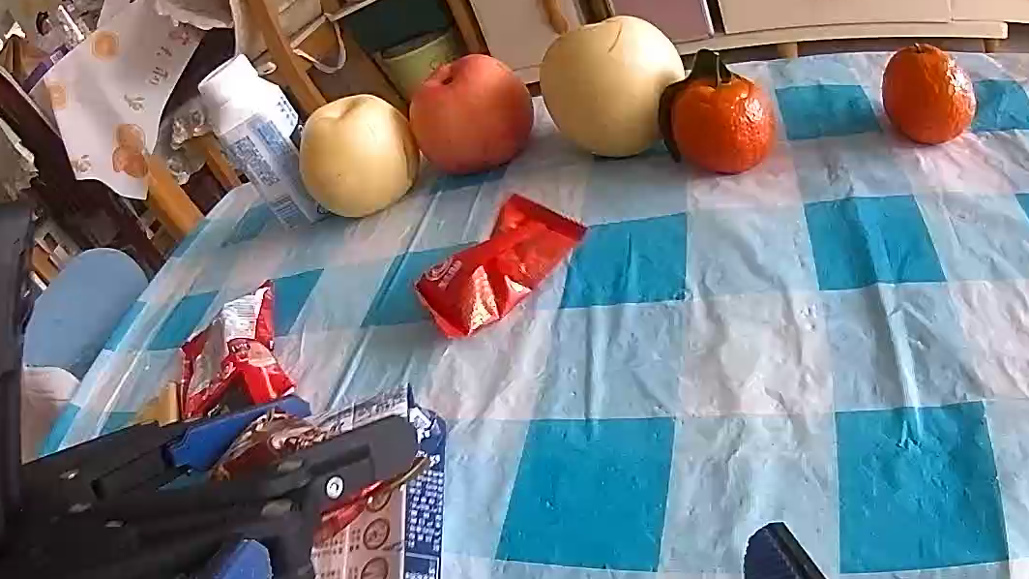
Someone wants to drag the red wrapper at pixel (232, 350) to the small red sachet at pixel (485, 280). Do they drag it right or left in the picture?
Right.
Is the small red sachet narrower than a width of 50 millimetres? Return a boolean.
True
